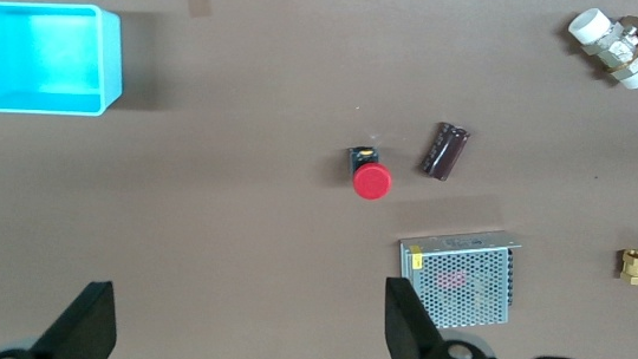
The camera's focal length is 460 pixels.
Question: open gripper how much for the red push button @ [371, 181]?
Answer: 4 centimeters

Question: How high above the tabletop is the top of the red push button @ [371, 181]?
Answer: 7 centimeters

